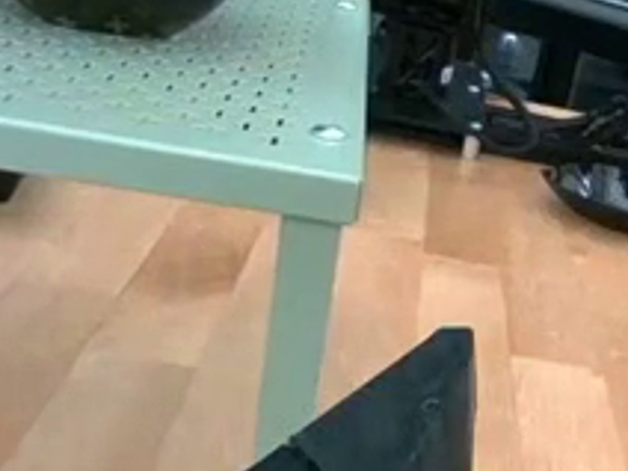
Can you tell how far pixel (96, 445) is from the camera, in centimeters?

36.7 centimeters

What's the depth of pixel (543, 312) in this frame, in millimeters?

509 millimeters

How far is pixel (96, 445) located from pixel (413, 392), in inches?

11.8 inches

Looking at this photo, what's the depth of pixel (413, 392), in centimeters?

8.6 centimeters

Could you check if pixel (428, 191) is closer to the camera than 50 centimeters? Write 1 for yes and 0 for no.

0

